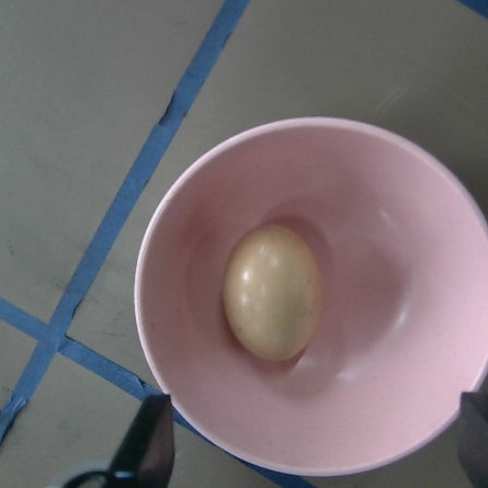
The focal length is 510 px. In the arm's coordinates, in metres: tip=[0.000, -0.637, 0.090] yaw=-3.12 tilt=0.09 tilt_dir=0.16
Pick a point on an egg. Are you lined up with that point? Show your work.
Egg: at (272, 293)
Going straight down, the gripper lands at: (314, 330)
Gap right in the picture ~ -0.016 m
Gap up in the picture ~ 0.024 m
Picture right, in the arm's axes = (cos(yaw), sin(yaw)) = (cos(-3.12), sin(-3.12)) = (-1.000, -0.022)
Picture up, in the arm's axes = (-sin(yaw), cos(yaw)) = (0.022, -1.000)
Move = gap right * picture right + gap up * picture up = -0.016 * (-1.000, -0.022) + 0.024 * (0.022, -1.000) = (0.017, -0.024) m
Target = tip + move = (0.000, -0.637) + (0.017, -0.024) = (0.017, -0.661) m
Distance to move = sqrt(0.017**2 + (-0.024)**2) = 0.029 m
Lined up (within 0.02 m)? 0.029 >= 0.02, so no
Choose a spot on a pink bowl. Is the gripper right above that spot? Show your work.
Pink bowl: at (398, 236)
Going straight down, the gripper lands at: (314, 330)
Gap right in the picture ~ 0.037 m
Gap up in the picture ~ 0.045 m
Picture right, in the arm's axes = (cos(yaw), sin(yaw)) = (cos(-3.12), sin(-3.12)) = (-1.000, -0.022)
Picture up, in the arm's axes = (-sin(yaw), cos(yaw)) = (0.022, -1.000)
Move = gap right * picture right + gap up * picture up = 0.037 * (-1.000, -0.022) + 0.045 * (0.022, -1.000) = (-0.036, -0.046) m
Target = tip + move = (0.000, -0.637) + (-0.036, -0.046) = (-0.036, -0.683) m
Distance to move = sqrt((-0.036)**2 + (-0.046)**2) = 0.058 m
Lined up (within 0.02 m)? 0.058 >= 0.02, so no
